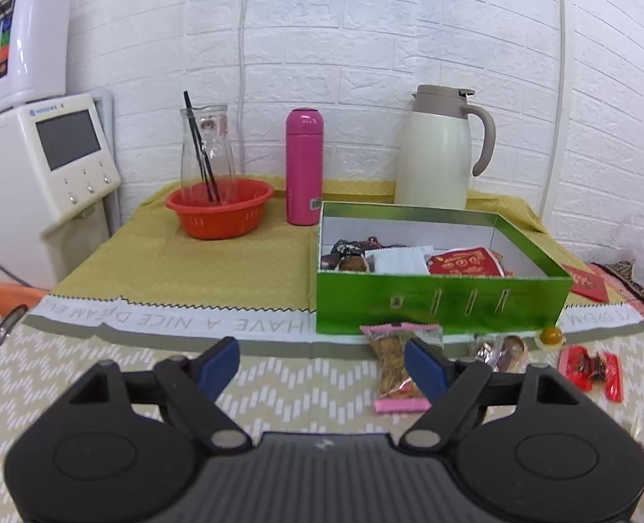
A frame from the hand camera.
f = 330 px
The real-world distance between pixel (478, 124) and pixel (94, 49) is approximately 84 cm.
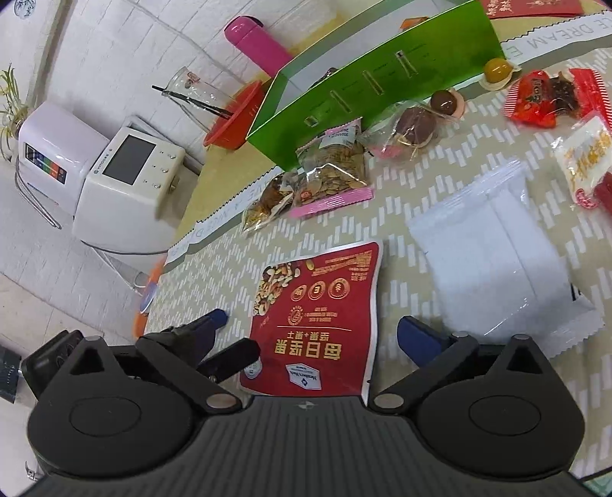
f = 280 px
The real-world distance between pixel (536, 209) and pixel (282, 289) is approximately 19 cm.
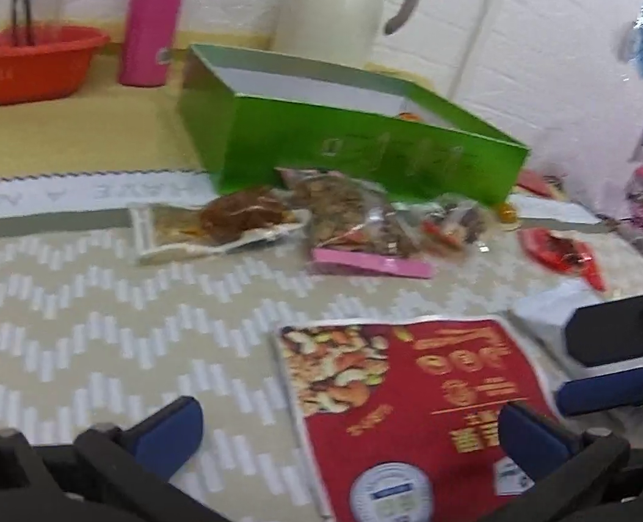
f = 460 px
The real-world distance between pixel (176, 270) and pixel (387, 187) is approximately 19 cm.
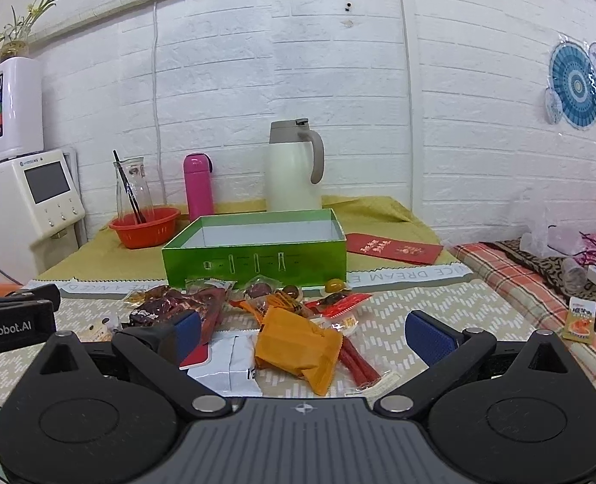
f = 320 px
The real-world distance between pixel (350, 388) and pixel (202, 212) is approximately 59 cm.
